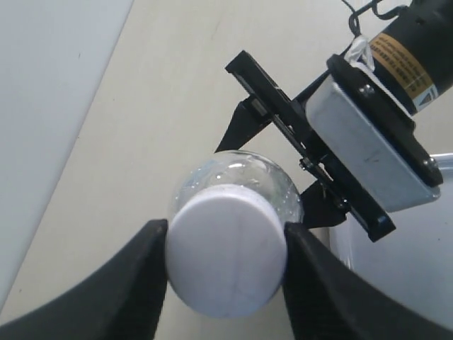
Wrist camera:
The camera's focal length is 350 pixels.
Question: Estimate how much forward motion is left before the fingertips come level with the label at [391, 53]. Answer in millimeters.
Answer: Approx. 118 mm.

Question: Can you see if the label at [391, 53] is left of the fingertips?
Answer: No.

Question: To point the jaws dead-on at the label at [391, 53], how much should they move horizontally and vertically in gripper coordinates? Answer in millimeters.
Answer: Right: 98 mm, up: 55 mm.

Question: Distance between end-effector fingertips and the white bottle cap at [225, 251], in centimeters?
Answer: Approx. 2.2 cm.

